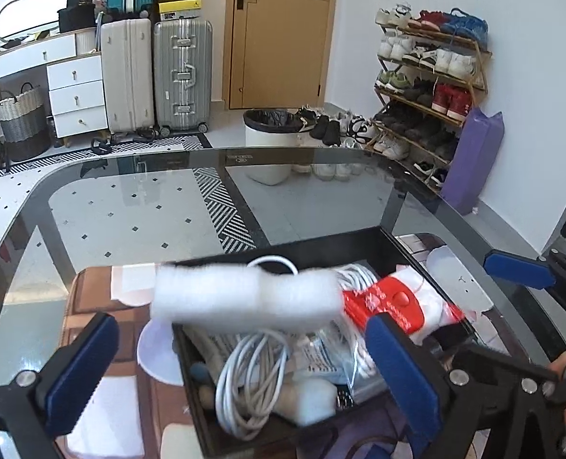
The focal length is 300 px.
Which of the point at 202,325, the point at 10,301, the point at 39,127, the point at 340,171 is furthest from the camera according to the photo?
the point at 39,127

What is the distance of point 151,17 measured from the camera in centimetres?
124.6

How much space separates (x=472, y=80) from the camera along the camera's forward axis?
42.90 inches

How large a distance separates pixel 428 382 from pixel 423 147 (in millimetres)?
1634

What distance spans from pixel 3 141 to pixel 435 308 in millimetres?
2233

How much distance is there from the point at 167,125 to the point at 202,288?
1794mm

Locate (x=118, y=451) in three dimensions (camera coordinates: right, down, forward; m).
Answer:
(-0.098, 0.144, 0.125)

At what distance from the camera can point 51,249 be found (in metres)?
0.26

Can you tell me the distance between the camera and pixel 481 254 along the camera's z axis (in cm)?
36.6

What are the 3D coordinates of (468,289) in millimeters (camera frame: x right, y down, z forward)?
(226, 71, 299)

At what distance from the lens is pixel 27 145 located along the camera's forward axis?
1247 millimetres

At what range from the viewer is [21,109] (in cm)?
111.0

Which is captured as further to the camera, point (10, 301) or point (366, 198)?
point (366, 198)

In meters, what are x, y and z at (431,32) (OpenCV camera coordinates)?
(0.801, -0.987, 1.116)

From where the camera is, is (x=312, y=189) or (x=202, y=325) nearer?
(x=202, y=325)

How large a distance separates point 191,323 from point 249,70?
7.841 ft

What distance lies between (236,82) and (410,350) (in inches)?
95.09

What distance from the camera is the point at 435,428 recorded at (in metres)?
0.06

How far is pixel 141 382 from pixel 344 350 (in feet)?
0.47

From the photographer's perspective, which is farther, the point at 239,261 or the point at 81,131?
the point at 81,131

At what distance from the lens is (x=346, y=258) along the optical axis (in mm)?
239

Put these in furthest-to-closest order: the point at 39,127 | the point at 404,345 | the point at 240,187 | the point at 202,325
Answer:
the point at 39,127
the point at 240,187
the point at 202,325
the point at 404,345

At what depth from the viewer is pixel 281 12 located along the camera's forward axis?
1882 millimetres
